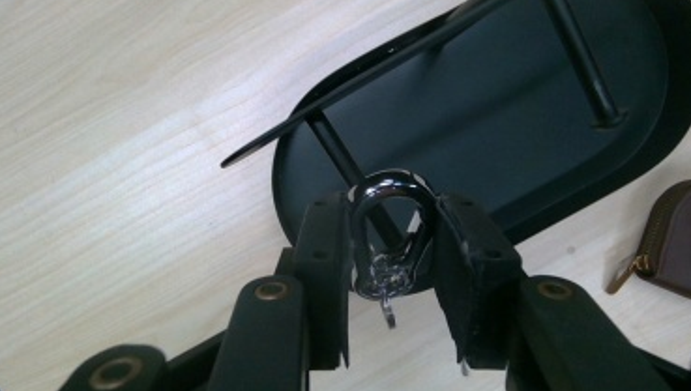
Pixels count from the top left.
Input: Quick one: depth of point <646, 277>?
Output: 28 cm
Input: Quick one: depth of point <12, 212>?
Output: 27 cm
Input: Quick one: depth of point <371, 64>?
Output: 27 cm
Input: Quick one: depth of point <137, 47>?
Output: 27 cm
Input: Quick one: depth of point <523, 131>?
Output: 28 cm
